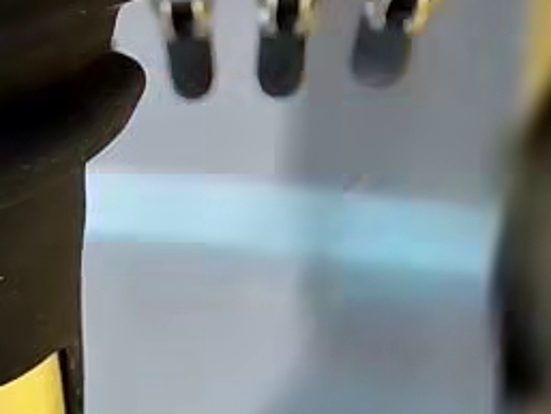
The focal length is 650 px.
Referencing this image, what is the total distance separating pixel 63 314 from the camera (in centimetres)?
7.2

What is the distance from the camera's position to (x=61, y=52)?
57 mm

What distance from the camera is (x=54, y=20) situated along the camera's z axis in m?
0.053

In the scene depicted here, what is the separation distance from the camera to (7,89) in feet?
0.181

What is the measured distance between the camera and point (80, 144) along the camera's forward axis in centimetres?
6.1
